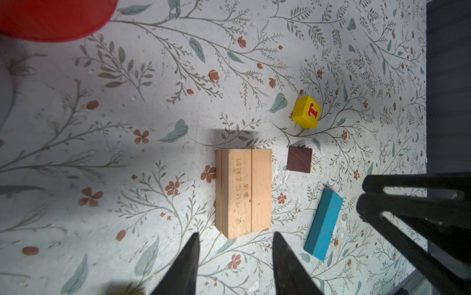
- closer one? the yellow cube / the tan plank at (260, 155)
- The tan plank
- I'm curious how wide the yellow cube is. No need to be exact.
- 3 centimeters
